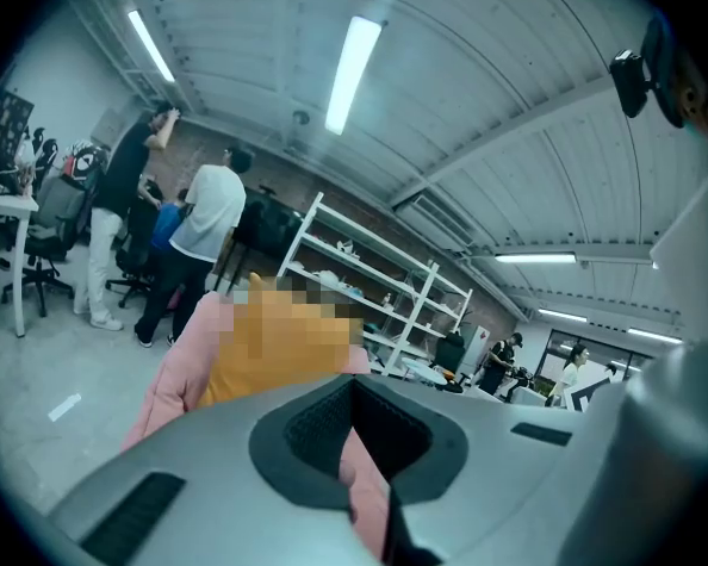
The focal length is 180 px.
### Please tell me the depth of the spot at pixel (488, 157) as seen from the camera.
138.4cm.

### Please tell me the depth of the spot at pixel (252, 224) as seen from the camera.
204.5cm.

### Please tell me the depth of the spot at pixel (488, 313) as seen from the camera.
408.6cm.

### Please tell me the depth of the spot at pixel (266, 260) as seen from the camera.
250.8cm.

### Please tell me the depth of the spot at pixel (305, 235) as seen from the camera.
206.8cm.

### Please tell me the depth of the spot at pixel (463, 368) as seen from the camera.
316.4cm.

